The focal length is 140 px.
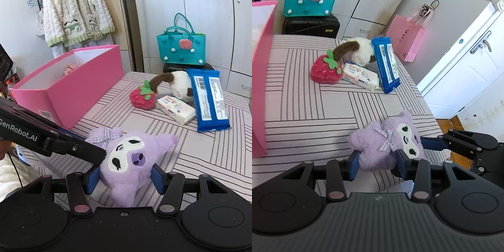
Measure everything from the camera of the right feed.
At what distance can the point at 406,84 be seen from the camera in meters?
0.39

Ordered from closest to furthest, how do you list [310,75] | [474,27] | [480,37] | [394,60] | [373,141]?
1. [373,141]
2. [310,75]
3. [394,60]
4. [474,27]
5. [480,37]

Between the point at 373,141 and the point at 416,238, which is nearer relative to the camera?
the point at 416,238

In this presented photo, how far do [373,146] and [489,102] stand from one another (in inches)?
64.96

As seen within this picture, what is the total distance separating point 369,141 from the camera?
0.16 meters

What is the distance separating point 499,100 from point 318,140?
1.68m

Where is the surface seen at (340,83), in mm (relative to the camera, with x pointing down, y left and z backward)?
(-83, 75, -273)

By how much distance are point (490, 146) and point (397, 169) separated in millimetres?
132

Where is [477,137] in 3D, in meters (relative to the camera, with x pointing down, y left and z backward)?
(0.018, -0.148, -0.179)

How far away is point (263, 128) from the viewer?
15.0 centimetres

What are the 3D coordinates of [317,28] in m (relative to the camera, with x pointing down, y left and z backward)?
(-0.558, 0.350, -0.642)

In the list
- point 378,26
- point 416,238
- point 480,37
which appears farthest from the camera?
point 378,26

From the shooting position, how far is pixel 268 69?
204 millimetres

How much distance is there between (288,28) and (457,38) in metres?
0.94

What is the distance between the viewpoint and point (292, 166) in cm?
16.1

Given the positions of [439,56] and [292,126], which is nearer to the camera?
[292,126]

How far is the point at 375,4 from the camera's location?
2.696 ft

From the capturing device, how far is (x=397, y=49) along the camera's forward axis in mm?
903

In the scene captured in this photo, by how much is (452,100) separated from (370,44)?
1215 mm

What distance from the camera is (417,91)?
39.9 cm

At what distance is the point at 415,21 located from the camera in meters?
0.77

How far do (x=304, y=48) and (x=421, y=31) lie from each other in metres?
0.74
